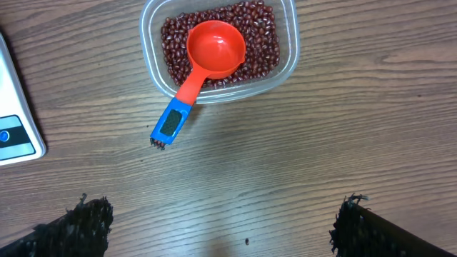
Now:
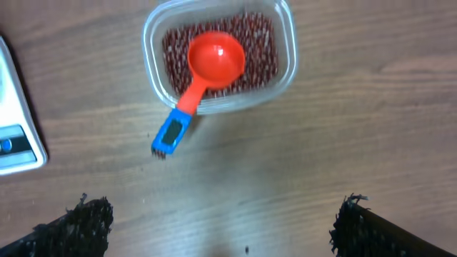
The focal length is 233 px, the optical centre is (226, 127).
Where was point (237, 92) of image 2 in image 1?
[237, 82]
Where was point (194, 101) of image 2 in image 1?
[194, 91]
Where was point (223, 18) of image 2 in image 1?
[223, 6]
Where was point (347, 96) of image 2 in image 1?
[349, 86]
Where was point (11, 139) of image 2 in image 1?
[9, 130]
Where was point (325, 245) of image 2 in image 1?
[324, 239]
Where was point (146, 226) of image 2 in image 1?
[146, 217]
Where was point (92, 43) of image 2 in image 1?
[89, 32]
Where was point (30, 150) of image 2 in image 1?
[28, 141]
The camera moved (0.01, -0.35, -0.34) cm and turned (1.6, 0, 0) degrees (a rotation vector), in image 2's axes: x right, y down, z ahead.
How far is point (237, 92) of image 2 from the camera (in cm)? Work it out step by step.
In image 1: (237, 82)
Lens distortion: small
Without the rotation = (237, 82) rotated by (-1.6, 0, 0) degrees = (237, 89)
Parallax in y = 89 − 92 = -3 px, too small to triangulate
Estimated depth ≈ 26.7 cm
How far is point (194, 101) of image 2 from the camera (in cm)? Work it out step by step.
In image 1: (194, 91)
Lens distortion: small
Without the rotation = (194, 91) rotated by (-1.6, 0, 0) degrees = (194, 98)
Parallax in y = 98 − 101 = -3 px, too small to triangulate
Estimated depth ≈ 24.3 cm
